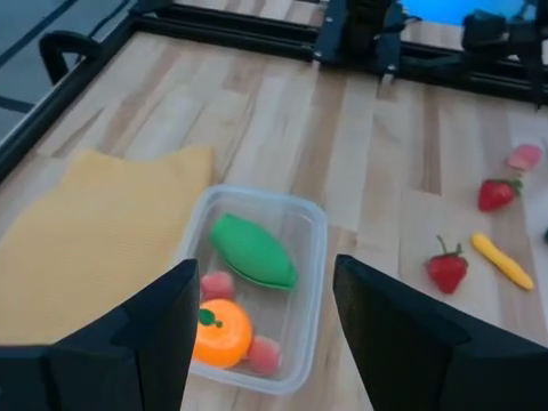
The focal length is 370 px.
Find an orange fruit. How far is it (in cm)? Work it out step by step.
Location: (223, 340)
Edge pixels: (219, 367), (229, 300)
Apparent size = sqrt((229 - 219)^2 + (367 - 300)^2) = 68 px
Physical size: about 5.0 cm
Distance from the camera = focal length * physical size / apparent size = 370 * 5.0 / 68 = 27.2 cm
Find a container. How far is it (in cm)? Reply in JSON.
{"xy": [284, 312], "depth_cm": 34.0}
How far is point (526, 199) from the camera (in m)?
0.421
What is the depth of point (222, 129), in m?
0.486
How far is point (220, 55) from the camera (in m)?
0.588
